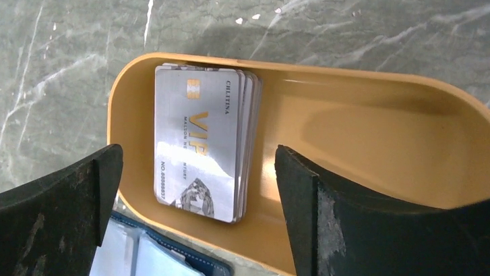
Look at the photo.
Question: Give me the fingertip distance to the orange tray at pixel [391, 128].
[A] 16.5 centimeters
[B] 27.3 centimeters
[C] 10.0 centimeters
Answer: C

